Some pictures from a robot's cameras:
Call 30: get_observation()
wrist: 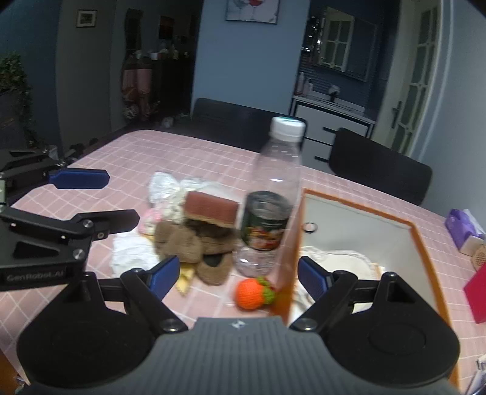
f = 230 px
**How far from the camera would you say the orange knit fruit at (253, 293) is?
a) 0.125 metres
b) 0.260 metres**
b) 0.260 metres

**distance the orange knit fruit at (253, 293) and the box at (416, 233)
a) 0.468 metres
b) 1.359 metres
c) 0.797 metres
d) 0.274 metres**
d) 0.274 metres

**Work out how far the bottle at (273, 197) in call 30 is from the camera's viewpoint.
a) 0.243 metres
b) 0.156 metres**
a) 0.243 metres

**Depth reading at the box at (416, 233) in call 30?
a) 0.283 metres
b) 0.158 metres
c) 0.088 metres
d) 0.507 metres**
a) 0.283 metres

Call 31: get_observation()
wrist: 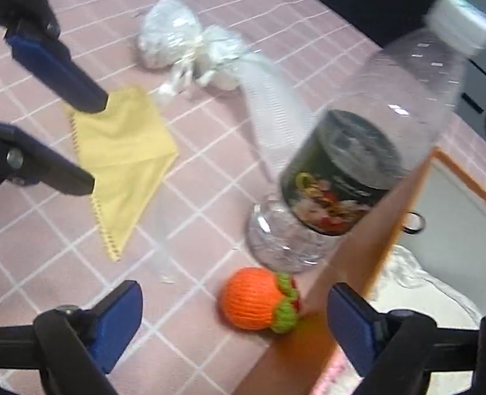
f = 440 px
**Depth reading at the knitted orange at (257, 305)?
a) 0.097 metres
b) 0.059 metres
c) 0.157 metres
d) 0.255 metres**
d) 0.255 metres

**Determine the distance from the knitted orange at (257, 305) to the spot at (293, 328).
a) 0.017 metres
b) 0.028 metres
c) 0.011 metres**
b) 0.028 metres

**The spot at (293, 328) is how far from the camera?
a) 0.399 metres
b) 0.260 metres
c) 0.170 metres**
b) 0.260 metres

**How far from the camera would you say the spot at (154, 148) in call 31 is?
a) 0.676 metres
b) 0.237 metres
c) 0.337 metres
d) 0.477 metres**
c) 0.337 metres

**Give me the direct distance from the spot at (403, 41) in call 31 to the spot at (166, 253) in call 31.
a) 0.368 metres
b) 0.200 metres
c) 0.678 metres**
b) 0.200 metres

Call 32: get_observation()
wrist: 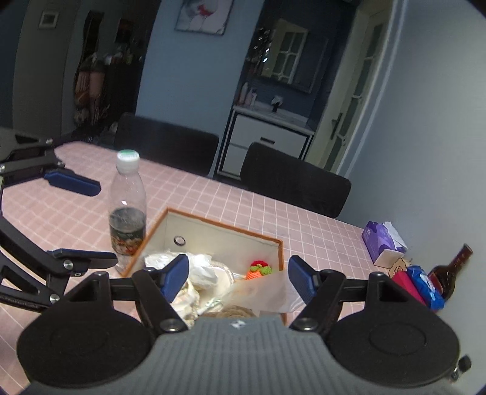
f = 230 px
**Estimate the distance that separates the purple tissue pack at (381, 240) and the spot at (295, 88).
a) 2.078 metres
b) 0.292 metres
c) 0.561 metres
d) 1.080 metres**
a) 2.078 metres

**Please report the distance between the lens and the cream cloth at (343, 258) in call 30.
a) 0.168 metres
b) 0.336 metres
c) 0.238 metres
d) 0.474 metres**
b) 0.336 metres

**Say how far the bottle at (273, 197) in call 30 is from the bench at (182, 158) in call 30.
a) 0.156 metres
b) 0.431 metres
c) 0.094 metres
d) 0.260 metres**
b) 0.431 metres

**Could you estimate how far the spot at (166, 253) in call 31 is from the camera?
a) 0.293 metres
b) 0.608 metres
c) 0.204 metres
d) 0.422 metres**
a) 0.293 metres

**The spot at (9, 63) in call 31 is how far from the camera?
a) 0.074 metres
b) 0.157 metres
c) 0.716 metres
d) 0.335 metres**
d) 0.335 metres

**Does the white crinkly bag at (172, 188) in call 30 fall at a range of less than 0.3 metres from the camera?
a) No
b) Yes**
a) No

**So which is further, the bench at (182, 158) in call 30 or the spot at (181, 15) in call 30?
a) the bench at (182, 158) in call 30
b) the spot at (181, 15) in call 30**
b) the spot at (181, 15) in call 30

